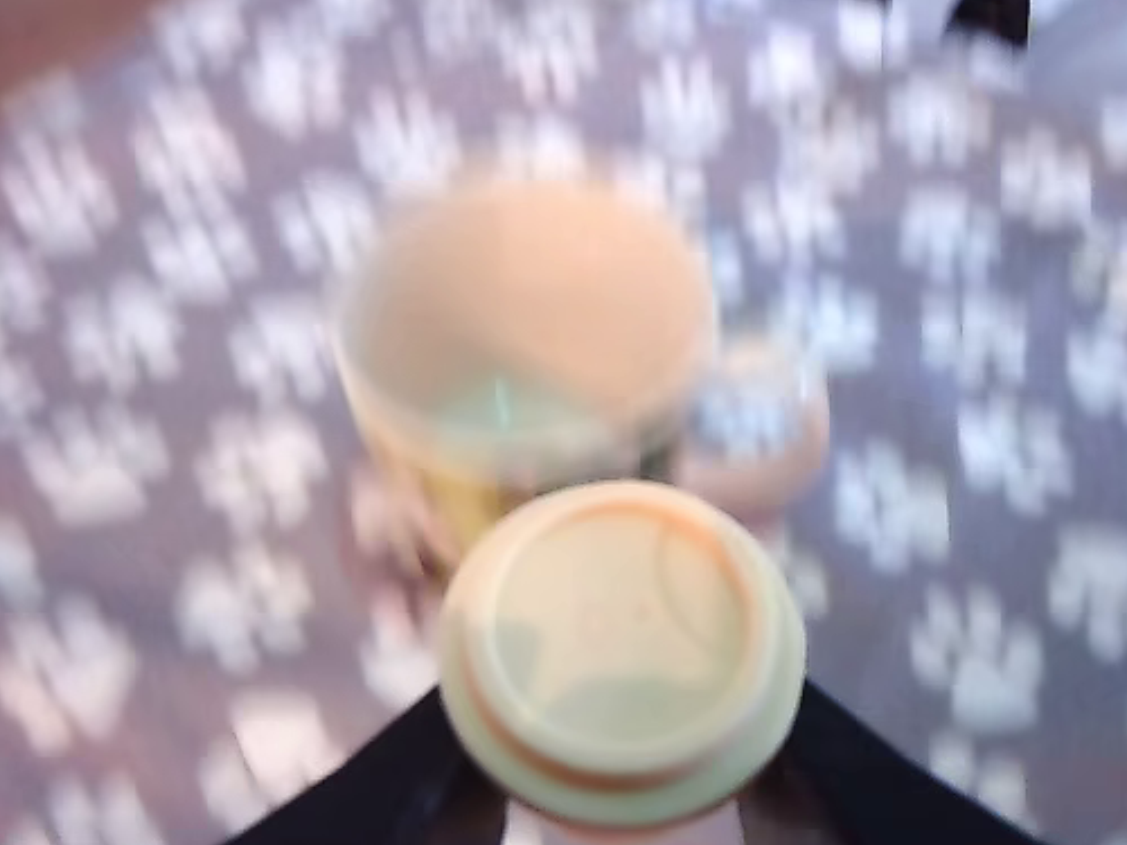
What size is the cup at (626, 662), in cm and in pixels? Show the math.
Actual size ≈ 3.4 cm
Opposite edges: (493, 529), (745, 781)
Size in the image = sqrt((745 - 493)^2 + (781 - 529)^2) = 356 px
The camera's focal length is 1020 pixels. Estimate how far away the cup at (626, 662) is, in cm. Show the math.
Distance = focal length * actual size / size in the image = 1020 * 3.4 / 356 = 9.7 cm
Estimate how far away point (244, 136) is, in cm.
35.7
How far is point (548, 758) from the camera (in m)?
0.090
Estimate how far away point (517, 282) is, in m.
0.248
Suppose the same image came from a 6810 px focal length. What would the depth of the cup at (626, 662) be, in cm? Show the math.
Distance = focal length * actual size / size in the image = 6810 * 3.4 / 356 = 65.0 cm
